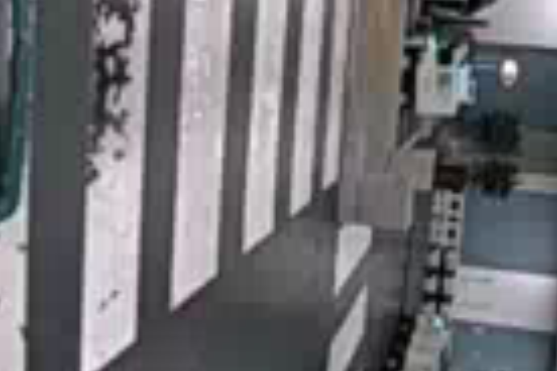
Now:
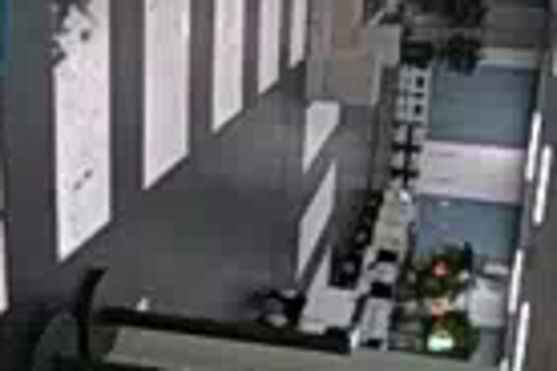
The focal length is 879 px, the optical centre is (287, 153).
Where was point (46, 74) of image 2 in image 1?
[78, 192]
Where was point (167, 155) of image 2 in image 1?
[196, 275]
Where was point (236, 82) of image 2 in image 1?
[268, 203]
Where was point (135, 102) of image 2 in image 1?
[165, 222]
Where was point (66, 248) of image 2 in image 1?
[89, 368]
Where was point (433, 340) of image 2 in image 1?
out of view
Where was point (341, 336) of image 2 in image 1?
out of view
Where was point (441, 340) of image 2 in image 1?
out of view
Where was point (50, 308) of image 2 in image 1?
out of view
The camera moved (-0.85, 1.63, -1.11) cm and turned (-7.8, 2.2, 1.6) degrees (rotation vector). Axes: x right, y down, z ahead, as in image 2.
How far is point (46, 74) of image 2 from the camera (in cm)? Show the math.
In image 1: (78, 192)
Lens distortion: small
Corrected for the turn = (78, 192) rotated by (7.8, -2.2, -1.6) degrees = (41, 78)
Shift in x = 41 − 46 = -5 px, too small to triangulate
Estimated depth ≈ 250.2 cm
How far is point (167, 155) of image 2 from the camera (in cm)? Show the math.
In image 1: (196, 275)
Lens distortion: small
Corrected for the turn = (196, 275) rotated by (7.8, -2.2, -1.6) degrees = (165, 158)
Shift in y = 158 − 155 = 3 px, too small to triangulate
Estimated depth ≈ 365.8 cm
